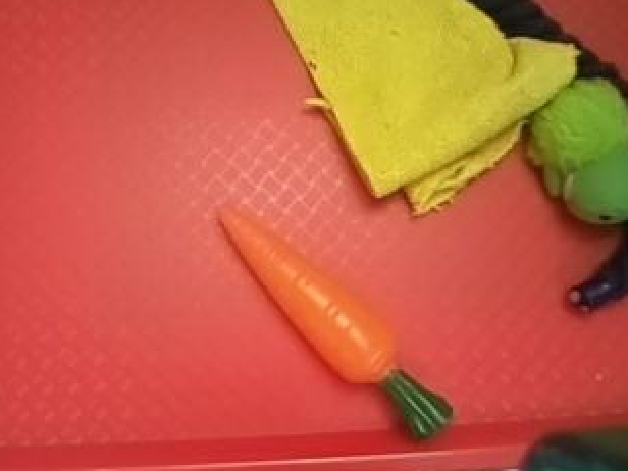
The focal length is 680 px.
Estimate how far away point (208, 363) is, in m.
0.28
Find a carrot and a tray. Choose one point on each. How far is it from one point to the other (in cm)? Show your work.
Carrot: at (317, 304), depth ≈ 26.4 cm
Tray: at (39, 182), depth ≈ 28.0 cm
Gap across the image ≈ 12.6 cm
Depth gap = 28.0 - 26.4 = 1.6 cm
Straight-line distance = √(gap across the image² + depth gap²) = √(12.6² + 1.6²) = 12.7 cm
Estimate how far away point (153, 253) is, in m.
0.28
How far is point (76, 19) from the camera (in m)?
0.29
